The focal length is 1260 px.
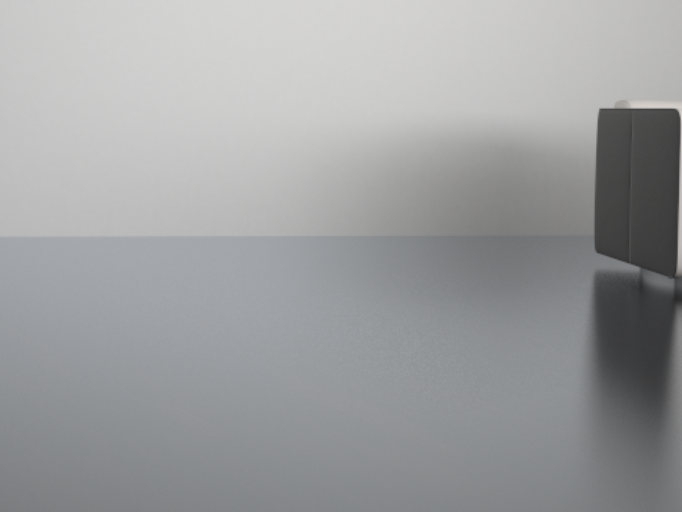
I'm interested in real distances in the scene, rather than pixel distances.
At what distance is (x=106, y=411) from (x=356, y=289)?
1.97 metres

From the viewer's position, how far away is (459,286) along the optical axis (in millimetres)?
4559

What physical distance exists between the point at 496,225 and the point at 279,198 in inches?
51.0

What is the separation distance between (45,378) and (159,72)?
3.10 meters

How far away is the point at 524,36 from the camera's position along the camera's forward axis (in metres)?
6.65

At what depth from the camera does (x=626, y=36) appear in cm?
702

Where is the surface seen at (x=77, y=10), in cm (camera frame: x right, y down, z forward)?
(-114, -105, 533)

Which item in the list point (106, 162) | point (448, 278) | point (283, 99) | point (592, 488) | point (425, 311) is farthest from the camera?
point (283, 99)

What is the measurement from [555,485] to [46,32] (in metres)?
3.73

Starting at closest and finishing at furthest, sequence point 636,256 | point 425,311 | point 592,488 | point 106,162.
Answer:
point 592,488, point 425,311, point 636,256, point 106,162

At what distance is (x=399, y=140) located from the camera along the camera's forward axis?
6.30 meters

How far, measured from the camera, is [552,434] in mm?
2508

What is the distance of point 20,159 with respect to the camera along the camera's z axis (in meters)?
5.28

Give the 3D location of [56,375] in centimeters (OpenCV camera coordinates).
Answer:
(-60, 25, 270)

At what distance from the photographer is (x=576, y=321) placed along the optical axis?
12.9 ft

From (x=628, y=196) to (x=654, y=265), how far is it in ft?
1.19

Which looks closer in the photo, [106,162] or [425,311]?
[425,311]

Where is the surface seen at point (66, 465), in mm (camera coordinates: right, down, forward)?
(-439, 332, 2057)

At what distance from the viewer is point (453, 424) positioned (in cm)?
253

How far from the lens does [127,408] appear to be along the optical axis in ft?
8.07

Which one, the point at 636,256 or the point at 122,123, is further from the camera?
the point at 122,123

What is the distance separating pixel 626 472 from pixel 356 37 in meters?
4.10

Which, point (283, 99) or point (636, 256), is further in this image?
point (283, 99)
